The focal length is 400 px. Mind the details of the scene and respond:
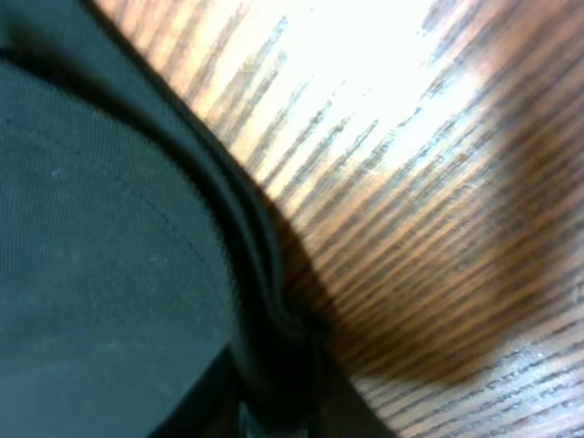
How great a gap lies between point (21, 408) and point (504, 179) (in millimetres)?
205

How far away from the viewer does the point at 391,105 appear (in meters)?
0.069

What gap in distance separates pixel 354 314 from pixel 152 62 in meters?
0.070

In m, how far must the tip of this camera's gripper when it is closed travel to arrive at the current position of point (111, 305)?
0.053

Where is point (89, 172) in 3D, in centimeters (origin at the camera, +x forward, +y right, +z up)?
(9.9, -5.2, 1.2)

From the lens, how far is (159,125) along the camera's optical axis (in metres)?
0.087

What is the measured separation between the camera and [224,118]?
82 millimetres

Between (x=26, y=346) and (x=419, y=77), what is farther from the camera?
(x=26, y=346)

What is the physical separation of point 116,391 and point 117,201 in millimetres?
73

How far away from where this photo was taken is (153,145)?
0.288ft

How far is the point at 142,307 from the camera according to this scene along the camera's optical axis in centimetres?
10.9

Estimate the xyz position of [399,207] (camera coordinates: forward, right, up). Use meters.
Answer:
(0.075, 0.020, 0.002)

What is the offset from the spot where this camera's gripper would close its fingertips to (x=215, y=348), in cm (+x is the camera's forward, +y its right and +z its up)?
(0.9, -1.6, 0.0)

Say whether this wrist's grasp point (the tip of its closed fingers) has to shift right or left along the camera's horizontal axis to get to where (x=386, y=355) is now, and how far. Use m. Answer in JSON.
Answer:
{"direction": "right", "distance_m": 0.025}

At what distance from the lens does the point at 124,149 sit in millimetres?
92

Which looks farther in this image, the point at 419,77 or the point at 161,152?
the point at 161,152

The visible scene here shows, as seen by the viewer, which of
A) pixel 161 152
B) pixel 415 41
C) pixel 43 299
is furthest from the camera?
pixel 43 299

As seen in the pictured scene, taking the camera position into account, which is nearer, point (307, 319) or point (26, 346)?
point (307, 319)

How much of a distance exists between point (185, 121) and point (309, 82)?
3.0 centimetres

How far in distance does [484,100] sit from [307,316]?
0.057 metres

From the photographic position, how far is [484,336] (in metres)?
0.078

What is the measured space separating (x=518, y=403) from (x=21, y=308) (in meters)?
0.151

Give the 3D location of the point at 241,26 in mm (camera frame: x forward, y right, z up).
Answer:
(74, -10, 36)

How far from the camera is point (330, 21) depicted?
0.221ft

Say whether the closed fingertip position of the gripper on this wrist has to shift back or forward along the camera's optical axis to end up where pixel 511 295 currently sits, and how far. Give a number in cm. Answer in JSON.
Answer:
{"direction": "back", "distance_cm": 2.2}

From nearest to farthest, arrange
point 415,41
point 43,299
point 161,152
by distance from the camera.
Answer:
1. point 415,41
2. point 161,152
3. point 43,299

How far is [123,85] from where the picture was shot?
87 millimetres
